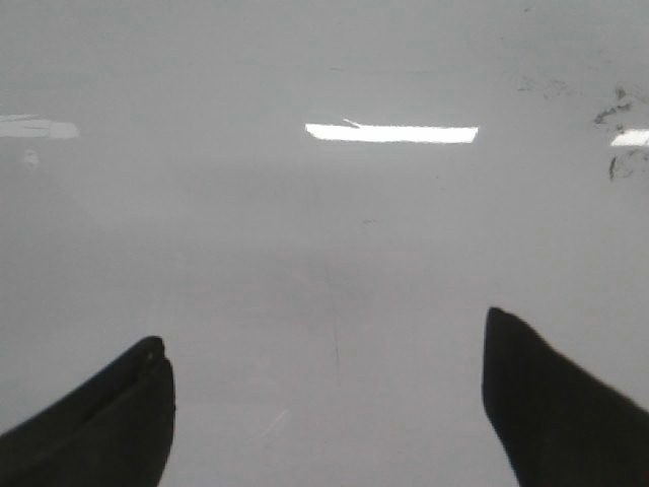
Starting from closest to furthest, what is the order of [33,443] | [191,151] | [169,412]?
[33,443] → [169,412] → [191,151]

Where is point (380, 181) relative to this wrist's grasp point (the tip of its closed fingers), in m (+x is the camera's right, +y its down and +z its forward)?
(0.037, -0.066, 0.221)

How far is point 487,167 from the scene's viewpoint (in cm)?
33.2

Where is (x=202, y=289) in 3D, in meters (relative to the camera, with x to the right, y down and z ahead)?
(-0.085, 0.041, 0.356)

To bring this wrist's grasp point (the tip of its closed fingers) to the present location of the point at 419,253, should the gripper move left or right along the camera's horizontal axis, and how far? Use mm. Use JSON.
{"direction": "right", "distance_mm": 64}

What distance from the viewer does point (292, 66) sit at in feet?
1.08

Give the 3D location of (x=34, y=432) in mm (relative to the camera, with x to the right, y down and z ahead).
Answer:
(-43, 30, 76)

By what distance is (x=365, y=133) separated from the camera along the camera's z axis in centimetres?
33.4

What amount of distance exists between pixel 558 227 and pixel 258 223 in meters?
0.20

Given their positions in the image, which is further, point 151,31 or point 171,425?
point 151,31

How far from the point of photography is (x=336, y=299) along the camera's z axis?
35.1cm

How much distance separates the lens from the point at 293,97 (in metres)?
0.33

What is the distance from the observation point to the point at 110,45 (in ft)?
1.10

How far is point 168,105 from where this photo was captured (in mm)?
339

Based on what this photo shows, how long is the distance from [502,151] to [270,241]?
167 mm

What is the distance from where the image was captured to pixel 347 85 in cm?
33.0

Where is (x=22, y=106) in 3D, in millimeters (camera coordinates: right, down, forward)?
(-204, -86, 345)

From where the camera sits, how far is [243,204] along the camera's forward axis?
34.5 centimetres

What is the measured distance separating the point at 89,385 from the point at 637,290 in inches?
13.92

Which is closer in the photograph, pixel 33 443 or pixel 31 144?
pixel 33 443

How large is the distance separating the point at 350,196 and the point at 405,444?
0.18 m

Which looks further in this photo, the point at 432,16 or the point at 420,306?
the point at 420,306

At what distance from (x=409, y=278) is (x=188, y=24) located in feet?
0.74

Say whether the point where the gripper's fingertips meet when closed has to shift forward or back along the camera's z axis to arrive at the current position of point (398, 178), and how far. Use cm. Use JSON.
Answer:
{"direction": "forward", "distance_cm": 22.0}

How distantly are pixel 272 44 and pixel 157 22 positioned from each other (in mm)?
77

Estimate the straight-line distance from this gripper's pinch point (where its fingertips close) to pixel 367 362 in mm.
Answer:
249

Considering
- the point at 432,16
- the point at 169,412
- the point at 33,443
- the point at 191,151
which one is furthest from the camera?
the point at 191,151
